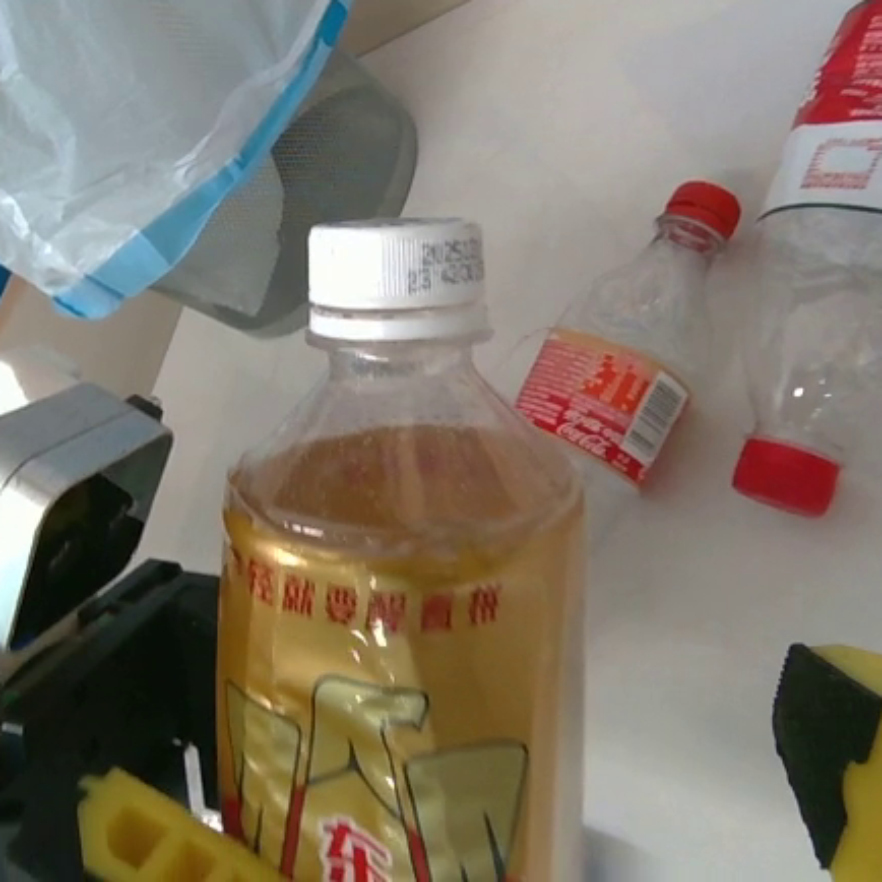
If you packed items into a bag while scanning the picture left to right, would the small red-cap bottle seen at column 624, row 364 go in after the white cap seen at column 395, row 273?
yes
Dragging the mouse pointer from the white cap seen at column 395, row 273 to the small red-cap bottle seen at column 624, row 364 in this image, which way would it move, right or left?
right
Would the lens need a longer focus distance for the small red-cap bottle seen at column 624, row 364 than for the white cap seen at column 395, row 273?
yes
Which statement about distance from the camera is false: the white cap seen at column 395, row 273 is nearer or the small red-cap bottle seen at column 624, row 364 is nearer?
the small red-cap bottle is nearer
